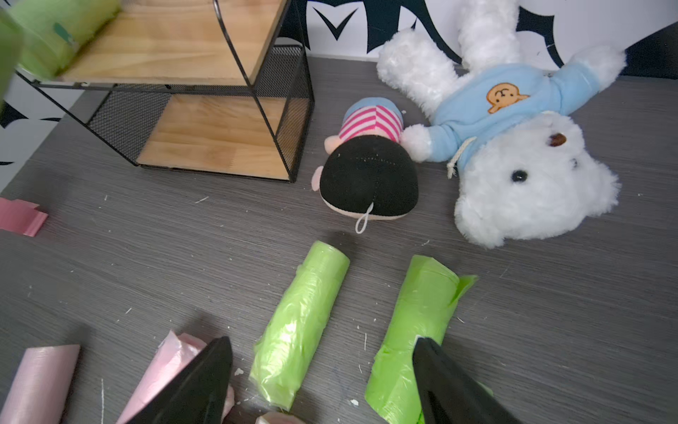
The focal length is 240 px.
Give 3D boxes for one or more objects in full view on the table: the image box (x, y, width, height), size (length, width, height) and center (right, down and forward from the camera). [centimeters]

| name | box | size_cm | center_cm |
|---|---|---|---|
| small plush doll | [312, 98, 106, 136] | [15.7, 11.8, 9.7] | [2.7, -5.2, 30.6] |

